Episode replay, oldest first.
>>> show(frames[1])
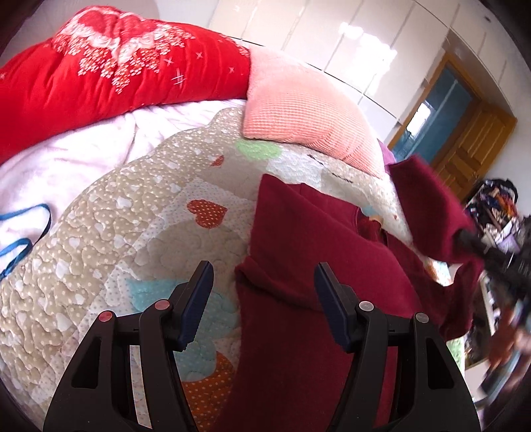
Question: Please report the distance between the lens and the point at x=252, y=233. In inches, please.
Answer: ~8.2 inches

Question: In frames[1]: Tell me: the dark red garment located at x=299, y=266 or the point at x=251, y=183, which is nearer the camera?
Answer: The dark red garment located at x=299, y=266

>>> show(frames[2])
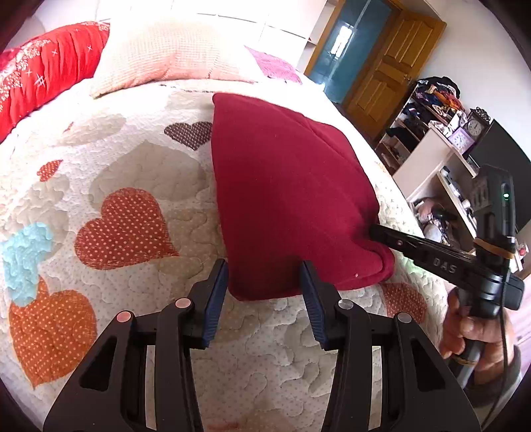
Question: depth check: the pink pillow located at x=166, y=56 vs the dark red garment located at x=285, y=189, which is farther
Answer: The pink pillow

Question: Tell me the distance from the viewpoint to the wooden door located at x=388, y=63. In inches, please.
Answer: ~66.1 inches

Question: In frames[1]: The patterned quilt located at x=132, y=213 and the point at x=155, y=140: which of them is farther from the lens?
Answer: The point at x=155, y=140

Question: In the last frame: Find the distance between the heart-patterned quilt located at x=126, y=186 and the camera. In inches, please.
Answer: ~6.7 inches

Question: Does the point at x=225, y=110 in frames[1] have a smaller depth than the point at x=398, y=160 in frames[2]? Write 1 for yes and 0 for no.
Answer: 1

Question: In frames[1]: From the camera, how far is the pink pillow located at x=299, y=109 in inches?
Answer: ~13.6 inches

